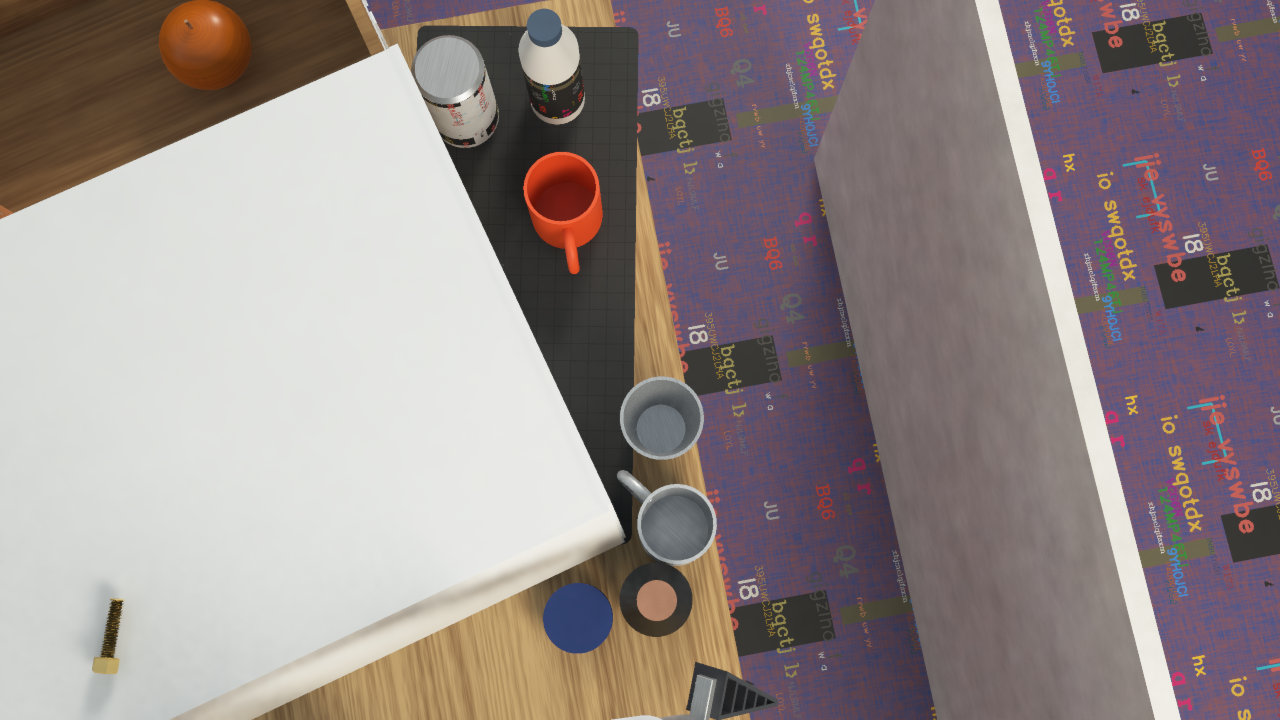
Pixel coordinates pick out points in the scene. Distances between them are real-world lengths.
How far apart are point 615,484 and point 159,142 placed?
50.5cm

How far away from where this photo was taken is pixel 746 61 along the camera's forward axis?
2008 millimetres

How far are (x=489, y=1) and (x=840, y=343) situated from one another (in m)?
0.785

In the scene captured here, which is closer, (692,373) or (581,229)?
(581,229)

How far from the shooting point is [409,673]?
3.795 feet

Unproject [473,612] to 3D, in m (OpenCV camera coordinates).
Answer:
(-0.150, 0.227, 1.135)

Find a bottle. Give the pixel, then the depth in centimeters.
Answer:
[552, 68], 112.7 centimeters

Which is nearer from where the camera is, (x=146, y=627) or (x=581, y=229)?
(x=146, y=627)

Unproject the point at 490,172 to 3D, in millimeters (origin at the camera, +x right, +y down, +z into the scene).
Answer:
(-147, -185, 1242)

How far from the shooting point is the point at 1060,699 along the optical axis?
48.60 inches

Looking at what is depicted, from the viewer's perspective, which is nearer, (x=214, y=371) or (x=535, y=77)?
(x=214, y=371)

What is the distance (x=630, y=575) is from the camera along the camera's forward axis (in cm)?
103.1

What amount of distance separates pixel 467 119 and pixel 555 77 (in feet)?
0.317

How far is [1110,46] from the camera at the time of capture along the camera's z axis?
200.9cm

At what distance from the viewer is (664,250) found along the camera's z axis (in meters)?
1.954

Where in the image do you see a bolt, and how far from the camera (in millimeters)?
[109, 641], 692 millimeters

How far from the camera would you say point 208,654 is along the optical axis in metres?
0.700

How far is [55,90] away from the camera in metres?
0.922

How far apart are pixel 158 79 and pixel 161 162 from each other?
0.668 feet
